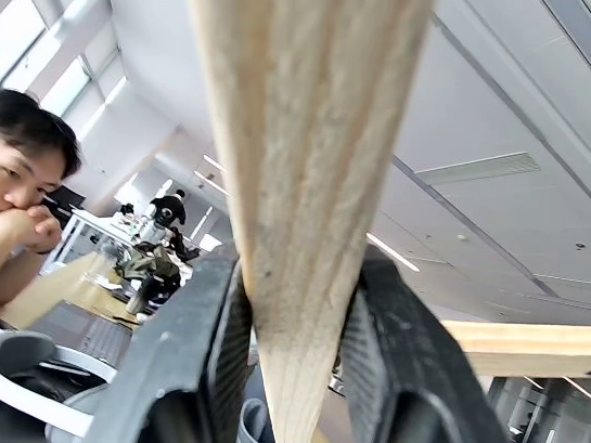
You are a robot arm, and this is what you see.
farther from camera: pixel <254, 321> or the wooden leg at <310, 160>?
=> It would be pixel <254, 321>.
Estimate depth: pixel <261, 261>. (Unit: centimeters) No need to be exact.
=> It's roughly 6 centimeters from the lens.
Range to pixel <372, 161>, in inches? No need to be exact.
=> Approximately 2 inches.
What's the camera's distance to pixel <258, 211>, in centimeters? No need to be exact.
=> The camera is 6 centimeters from pixel <258, 211>.
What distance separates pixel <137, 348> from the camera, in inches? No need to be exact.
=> Maybe 2 inches.
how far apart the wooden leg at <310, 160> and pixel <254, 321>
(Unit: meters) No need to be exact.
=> approx 0.04 meters
